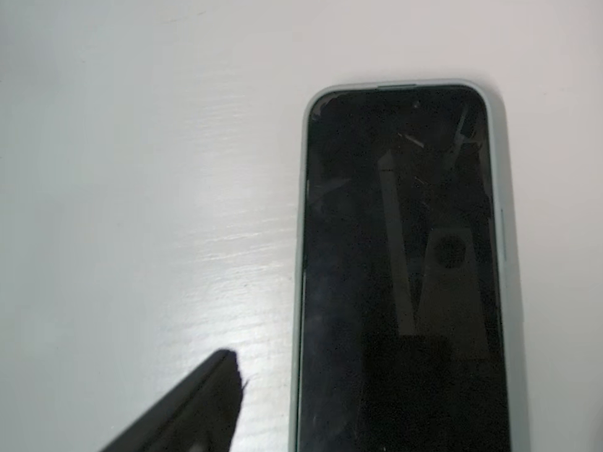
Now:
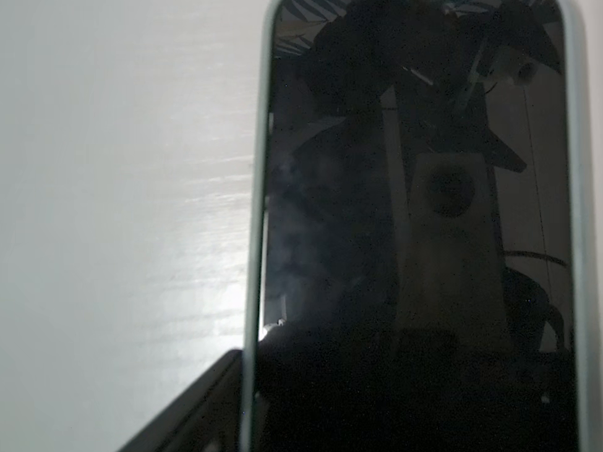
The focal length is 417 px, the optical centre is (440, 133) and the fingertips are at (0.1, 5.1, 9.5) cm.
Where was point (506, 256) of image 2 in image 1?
[482, 290]
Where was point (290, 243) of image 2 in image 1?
[323, 273]
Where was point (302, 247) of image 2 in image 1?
[331, 275]
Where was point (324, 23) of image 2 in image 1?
[340, 120]
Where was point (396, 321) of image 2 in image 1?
[402, 329]
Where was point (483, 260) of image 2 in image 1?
[472, 295]
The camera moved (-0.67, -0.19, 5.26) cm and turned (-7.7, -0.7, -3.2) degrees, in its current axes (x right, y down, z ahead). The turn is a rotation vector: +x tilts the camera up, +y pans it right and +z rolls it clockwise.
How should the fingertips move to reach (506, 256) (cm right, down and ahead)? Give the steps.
In image 1: (482, 290)
Lens distortion: small, but non-square pixels can throw off triangulation
Depth ≈ 9.4 cm
Right of the camera ≈ 1.5 cm
Down from the camera ≈ 2.6 cm
Offset = (right, down, depth) - fingertips = (1.5, 2.6, 9.4) - (0.1, 5.1, 9.5) = (1.4, -2.5, -0.1) cm
Between the fingers? no
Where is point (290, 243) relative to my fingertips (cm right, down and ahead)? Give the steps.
In image 1: (323, 273)
Lens distortion: small, but non-square pixels can throw off triangulation
Depth ≈ 9.5 cm
Right of the camera ≈ -3.4 cm
Down from the camera ≈ 2.3 cm
Offset = (right, down, depth) - fingertips = (-3.4, 2.3, 9.5) - (0.1, 5.1, 9.5) = (-3.5, -2.8, 0.0) cm
Between the fingers? no
